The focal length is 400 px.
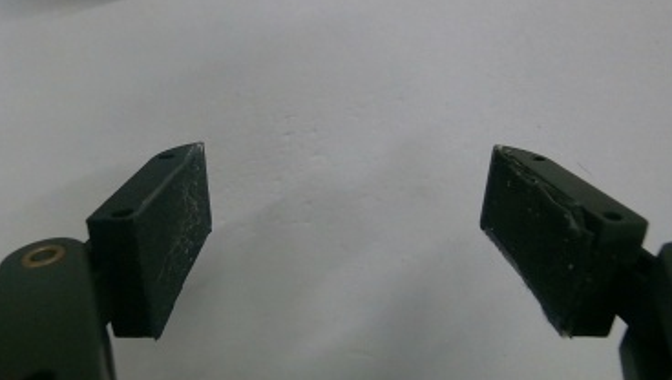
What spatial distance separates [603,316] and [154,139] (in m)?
0.131

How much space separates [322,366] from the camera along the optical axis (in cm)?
11.4

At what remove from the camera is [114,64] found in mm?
138

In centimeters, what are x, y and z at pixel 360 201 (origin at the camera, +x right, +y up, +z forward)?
(0.8, -0.4, 13.4)

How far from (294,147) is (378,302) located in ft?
0.192

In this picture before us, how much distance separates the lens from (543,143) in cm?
15.6

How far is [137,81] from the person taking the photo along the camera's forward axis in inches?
5.40

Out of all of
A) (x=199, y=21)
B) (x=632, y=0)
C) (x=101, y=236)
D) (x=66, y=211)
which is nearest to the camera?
(x=101, y=236)

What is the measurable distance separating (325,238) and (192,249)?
4.6cm

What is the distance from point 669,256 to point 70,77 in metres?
0.171

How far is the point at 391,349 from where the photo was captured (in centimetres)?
11.9

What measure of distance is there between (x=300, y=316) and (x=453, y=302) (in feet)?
0.159

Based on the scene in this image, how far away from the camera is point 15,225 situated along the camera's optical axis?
0.114 m

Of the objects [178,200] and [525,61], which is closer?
[178,200]

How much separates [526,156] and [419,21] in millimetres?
98

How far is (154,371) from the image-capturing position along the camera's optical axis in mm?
107

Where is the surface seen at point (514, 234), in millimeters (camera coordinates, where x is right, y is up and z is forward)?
(42, -10, 95)

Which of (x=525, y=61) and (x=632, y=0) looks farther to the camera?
(x=632, y=0)

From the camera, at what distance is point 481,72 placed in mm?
164

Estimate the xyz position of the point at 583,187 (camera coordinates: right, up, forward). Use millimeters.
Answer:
(50, 1, 82)

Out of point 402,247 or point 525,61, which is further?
point 525,61

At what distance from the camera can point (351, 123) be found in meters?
0.145

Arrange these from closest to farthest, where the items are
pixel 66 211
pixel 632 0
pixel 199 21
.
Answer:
pixel 66 211 → pixel 199 21 → pixel 632 0
